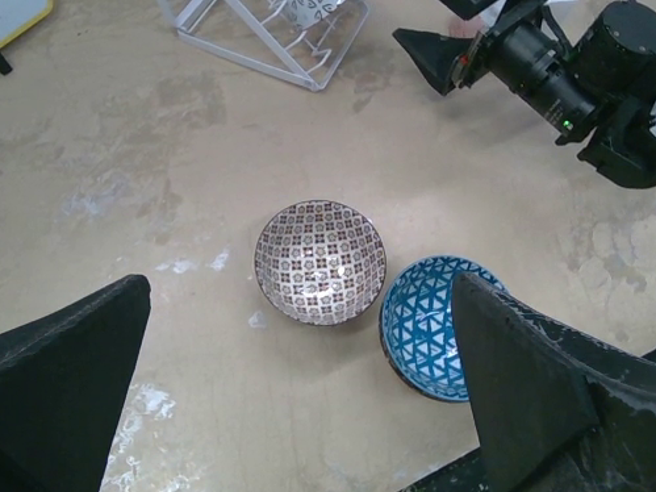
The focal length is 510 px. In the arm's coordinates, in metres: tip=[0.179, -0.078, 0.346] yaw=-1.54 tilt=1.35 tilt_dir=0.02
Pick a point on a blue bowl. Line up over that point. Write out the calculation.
Blue bowl: pixel (416, 316)
Going straight down, the gripper lands at: (288, 420)
Offset right in the image ≈ 0.112 m
Offset up in the image ≈ 0.085 m
Image right, in the arm's axes = (cos(yaw), sin(yaw)) = (cos(-1.54), sin(-1.54)) = (0.031, -1.000)
Image up, in the arm's axes = (-sin(yaw), cos(yaw)) = (1.000, 0.031)
Move = offset right * image right + offset up * image up = 0.112 * (0.031, -1.000) + 0.085 * (1.000, 0.031) = (0.088, -0.109) m
New position = tip + move = (0.179, -0.078) + (0.088, -0.109) = (0.267, -0.187) m
Length of the move = sqrt(0.088^2 + (-0.109)^2) = 0.140 m
Lined up to begin with (within 0.02 m)? 0.140 >= 0.02, so no
